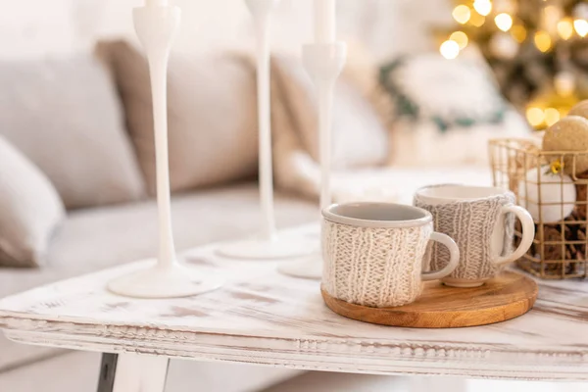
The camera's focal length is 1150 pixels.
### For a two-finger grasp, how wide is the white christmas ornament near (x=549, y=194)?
2.2 inches

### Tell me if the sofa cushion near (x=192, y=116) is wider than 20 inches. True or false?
false

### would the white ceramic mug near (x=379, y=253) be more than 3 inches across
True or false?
true

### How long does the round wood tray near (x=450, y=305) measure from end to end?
7.4 inches

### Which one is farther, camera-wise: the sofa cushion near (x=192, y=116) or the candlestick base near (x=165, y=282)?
the sofa cushion

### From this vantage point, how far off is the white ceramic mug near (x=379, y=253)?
39.4 inches

